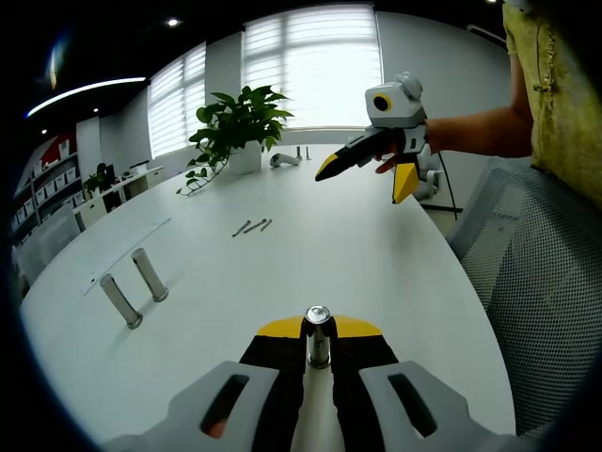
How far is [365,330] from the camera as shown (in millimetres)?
83

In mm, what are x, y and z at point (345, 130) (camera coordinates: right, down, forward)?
(336, -1101, 2005)

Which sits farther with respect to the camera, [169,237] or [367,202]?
[367,202]

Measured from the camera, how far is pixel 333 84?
179.9cm

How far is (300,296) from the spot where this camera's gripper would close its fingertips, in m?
0.079

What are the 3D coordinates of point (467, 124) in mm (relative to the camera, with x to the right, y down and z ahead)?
(243, -167, 214)

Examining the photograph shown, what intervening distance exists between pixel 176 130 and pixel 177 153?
409 mm

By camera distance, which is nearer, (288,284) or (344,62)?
(288,284)

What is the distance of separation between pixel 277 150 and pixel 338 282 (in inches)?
54.81

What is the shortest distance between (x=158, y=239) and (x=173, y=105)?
11.668 feet

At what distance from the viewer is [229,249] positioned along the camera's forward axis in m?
0.270

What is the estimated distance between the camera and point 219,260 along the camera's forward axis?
24.6cm

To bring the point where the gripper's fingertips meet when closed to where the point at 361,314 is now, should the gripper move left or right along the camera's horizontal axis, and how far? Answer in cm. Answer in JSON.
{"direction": "right", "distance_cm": 3.9}

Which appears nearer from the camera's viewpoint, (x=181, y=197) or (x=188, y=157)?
(x=181, y=197)

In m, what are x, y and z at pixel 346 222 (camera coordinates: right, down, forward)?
(0.051, -0.011, 0.326)

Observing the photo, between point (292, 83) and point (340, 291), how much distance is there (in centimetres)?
246.3

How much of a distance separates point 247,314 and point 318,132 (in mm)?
2253

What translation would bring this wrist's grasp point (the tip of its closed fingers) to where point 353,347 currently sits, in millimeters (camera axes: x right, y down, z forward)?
(12, -10, -45)

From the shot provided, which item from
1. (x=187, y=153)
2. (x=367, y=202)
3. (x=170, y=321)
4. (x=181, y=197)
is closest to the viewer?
(x=170, y=321)

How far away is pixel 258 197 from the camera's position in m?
0.466

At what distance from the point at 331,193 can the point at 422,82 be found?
2.158 meters

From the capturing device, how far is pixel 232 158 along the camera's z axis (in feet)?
2.189

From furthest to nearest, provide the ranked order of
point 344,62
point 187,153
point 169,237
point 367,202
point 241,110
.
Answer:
point 187,153 → point 344,62 → point 241,110 → point 367,202 → point 169,237

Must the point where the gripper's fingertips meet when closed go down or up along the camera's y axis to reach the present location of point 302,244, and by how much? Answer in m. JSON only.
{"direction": "up", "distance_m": 0.038}

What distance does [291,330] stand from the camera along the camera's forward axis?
0.088 meters

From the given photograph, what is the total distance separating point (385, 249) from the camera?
25.5cm

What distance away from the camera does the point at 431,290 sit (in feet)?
0.596
